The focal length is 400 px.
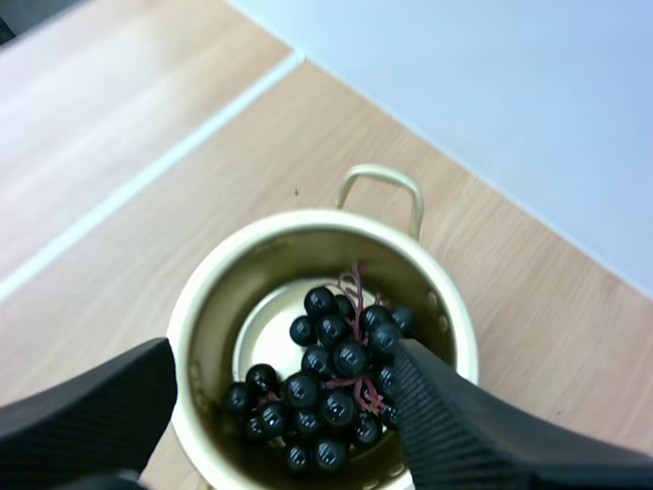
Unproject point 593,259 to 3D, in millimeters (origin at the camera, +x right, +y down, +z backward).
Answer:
(206, 8, -306)

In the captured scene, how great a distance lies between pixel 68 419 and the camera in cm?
7.1

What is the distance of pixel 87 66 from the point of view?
382 millimetres

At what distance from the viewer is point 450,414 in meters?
0.075

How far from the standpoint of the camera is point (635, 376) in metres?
0.272

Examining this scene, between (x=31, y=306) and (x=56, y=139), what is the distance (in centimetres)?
15.4

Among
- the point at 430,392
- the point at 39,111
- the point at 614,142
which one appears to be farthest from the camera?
the point at 39,111

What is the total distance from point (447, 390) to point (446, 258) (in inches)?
9.22

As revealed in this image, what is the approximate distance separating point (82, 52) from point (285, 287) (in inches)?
12.82

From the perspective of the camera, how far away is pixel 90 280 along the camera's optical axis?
298 mm

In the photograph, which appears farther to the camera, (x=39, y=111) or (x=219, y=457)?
(x=39, y=111)

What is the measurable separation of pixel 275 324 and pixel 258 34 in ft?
0.979

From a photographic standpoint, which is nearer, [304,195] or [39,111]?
[304,195]

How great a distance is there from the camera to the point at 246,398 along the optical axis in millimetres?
233

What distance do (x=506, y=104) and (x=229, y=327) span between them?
23.8 centimetres

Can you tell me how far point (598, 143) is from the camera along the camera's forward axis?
0.237 metres

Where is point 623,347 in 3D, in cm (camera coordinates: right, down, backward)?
(21.1, 7.1, -28.0)

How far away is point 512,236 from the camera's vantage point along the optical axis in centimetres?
31.3

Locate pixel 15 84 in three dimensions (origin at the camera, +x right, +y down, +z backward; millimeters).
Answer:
(-298, -157, -373)

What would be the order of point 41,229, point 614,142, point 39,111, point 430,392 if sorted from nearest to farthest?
point 430,392 < point 614,142 < point 41,229 < point 39,111

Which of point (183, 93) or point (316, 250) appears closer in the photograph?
point (316, 250)

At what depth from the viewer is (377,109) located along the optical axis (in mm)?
362

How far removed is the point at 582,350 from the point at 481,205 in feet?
0.425
